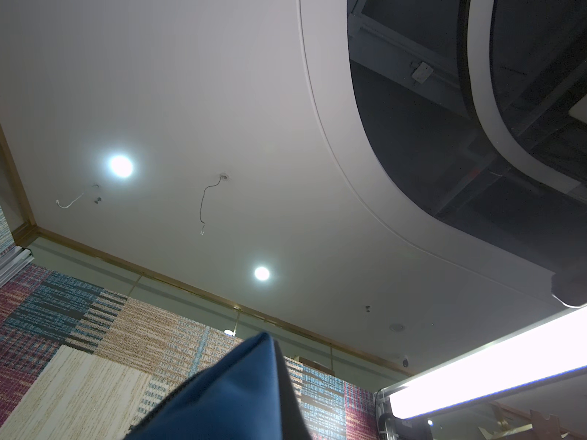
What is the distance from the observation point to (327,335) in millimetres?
2791

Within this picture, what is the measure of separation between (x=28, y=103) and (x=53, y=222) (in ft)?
3.81

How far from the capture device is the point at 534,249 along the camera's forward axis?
83.12 inches

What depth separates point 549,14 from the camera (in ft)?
5.78

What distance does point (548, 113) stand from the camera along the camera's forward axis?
162.2 centimetres

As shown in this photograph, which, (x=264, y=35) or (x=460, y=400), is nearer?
(x=460, y=400)

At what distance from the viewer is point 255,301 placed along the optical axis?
2.55 meters

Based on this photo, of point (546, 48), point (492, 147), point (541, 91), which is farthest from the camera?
point (546, 48)

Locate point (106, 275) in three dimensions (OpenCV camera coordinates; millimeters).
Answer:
(-1866, 518, 2284)

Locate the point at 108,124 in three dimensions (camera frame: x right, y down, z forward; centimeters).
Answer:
(-124.2, -59.8, 150.4)

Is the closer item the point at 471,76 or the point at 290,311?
the point at 471,76

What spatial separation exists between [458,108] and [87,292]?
2.14m

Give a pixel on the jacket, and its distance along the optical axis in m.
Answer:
(233,392), 0.075 m

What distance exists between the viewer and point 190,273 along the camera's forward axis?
7.809ft

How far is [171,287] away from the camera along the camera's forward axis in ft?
8.10

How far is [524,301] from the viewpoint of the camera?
2.17 m

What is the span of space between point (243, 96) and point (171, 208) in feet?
3.46

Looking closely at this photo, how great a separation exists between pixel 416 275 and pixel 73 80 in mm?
2714
